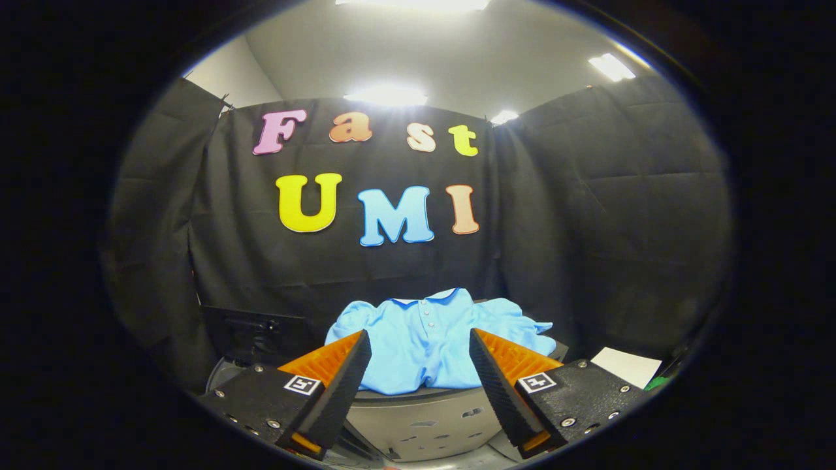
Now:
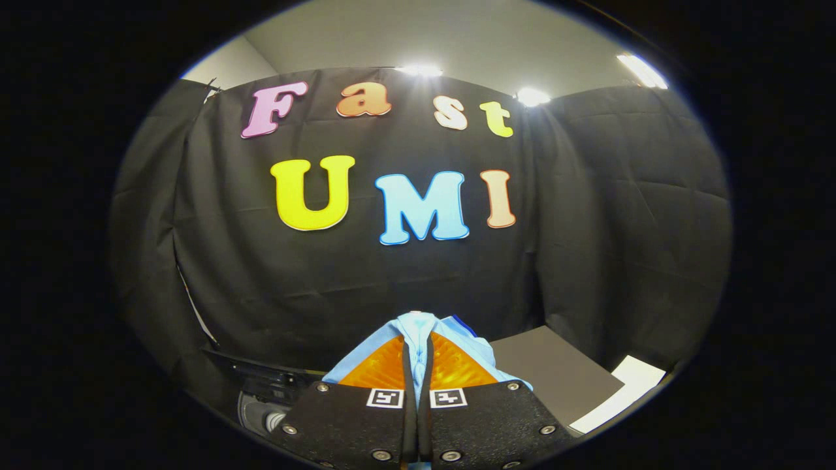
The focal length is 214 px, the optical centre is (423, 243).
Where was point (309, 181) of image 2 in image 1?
[305, 193]
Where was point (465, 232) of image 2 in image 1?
[431, 236]
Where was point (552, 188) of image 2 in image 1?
[514, 198]
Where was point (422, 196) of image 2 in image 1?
[395, 206]
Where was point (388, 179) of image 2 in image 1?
[368, 193]
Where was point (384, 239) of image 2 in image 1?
[363, 241]
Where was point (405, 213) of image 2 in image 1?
[380, 220]
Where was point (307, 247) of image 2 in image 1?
[300, 245]
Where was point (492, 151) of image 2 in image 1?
[457, 169]
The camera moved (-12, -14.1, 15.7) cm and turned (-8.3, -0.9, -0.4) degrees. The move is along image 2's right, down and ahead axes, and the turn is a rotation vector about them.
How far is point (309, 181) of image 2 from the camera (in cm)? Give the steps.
Same point in image 1: (305, 193)
Lens distortion: too large to triangulate
Estimated depth ≈ 69.3 cm
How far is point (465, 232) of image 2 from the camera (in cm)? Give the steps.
Same point in image 1: (431, 236)
Lens distortion: small
With the camera's turn undone = (431, 236) rotated by (8.3, 0.9, 0.4) degrees = (435, 205)
Disparity in x = 435 - 465 = -30 px
Pixels from centre = 435 - 423 = 12 px
Depth = (focal length * move right - pixels from centre * move ahead) / disparity = (214 * (-12) - 12 * 15.7) / (-30) = (-2568 - 188.4) / (-30) = -2756.4 / (-30) = 91.9 cm
